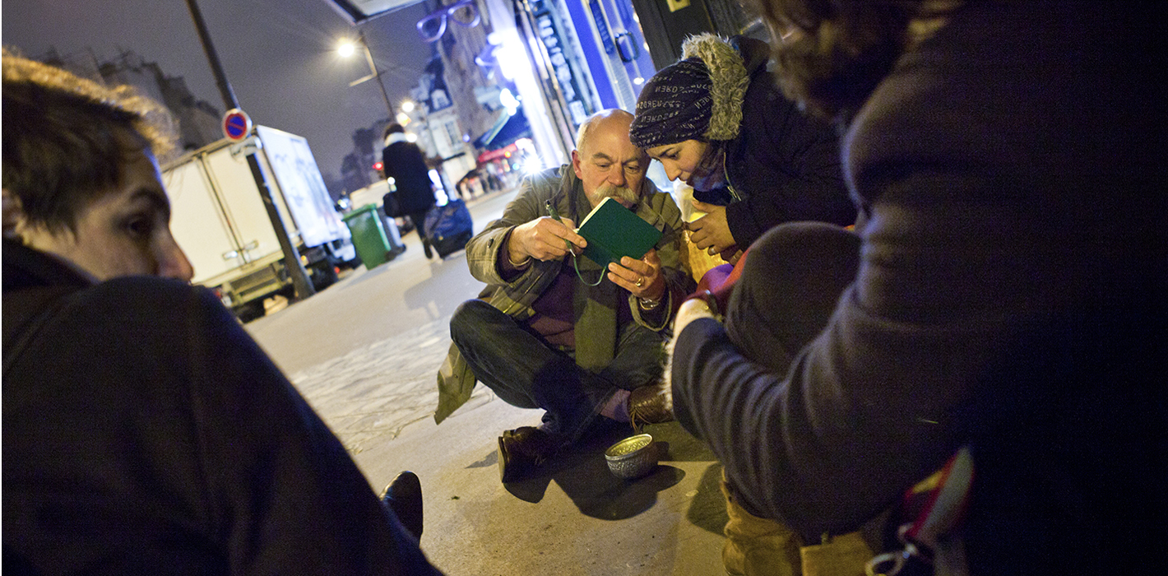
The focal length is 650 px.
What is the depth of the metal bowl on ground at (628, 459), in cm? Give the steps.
Edges: (609, 469), (656, 447)
Actual size ≈ 17.6 cm
Size in pixels = √((656 - 609)² + (469 - 447)²) = 52 px
Depth = focal length · actual size / size in pixels = 650 · 17.6 / 52 = 220.0 cm
